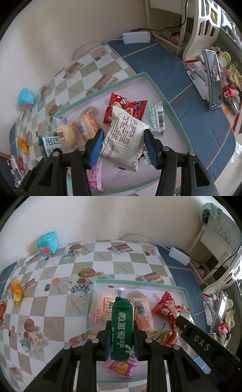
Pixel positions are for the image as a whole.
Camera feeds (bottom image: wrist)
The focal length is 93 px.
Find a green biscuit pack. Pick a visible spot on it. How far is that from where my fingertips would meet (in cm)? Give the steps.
Where the fingertips would meet: at (120, 323), depth ≈ 13.1 cm
Green biscuit pack: at (121, 325), depth ≈ 9.6 cm
Ahead = object depth - fingertip depth = 9.6 - 13.1 = -3.5 cm
Right of the fingertips ≈ 0.2 cm
Down from the fingertips ≈ -0.7 cm
Straight-line distance = √(ahead² + right² + down²) = √((-3.5)² + 0.2² + (-0.7)²) = 3.6 cm
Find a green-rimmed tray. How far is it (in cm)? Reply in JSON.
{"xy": [174, 288], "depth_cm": 25.4}
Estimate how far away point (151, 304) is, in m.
0.24
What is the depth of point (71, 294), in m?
0.22
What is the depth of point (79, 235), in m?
0.31
